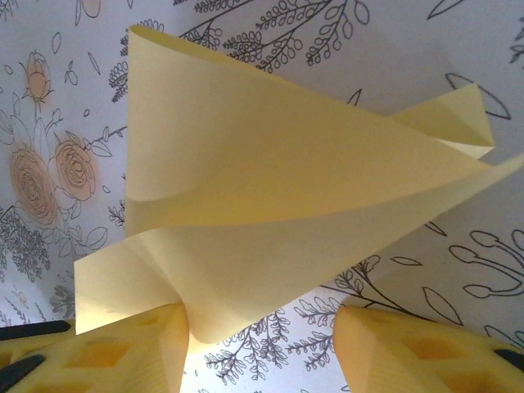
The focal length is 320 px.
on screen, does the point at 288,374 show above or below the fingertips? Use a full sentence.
In the picture, the point at 288,374 is below the fingertips.

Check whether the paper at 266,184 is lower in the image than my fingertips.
No.

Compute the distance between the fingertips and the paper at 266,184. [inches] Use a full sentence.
The paper at 266,184 is located 1.6 inches from the end effector's fingertips.

